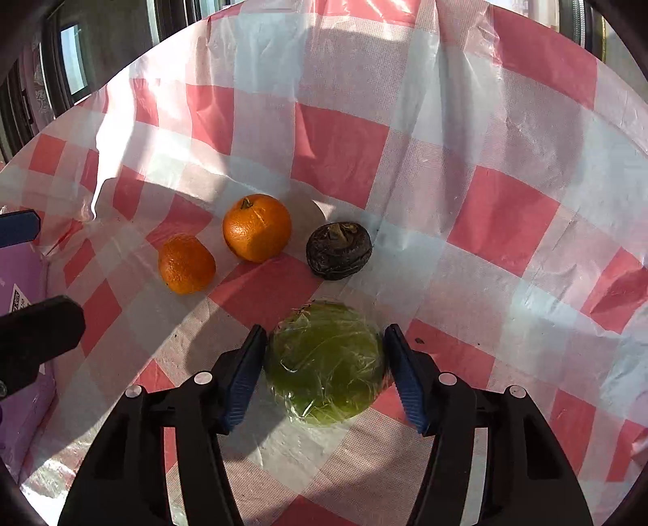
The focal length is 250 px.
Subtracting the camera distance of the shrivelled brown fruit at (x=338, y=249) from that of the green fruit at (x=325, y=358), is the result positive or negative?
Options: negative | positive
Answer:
negative
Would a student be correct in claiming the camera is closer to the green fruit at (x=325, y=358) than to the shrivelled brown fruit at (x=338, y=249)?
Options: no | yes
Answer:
yes
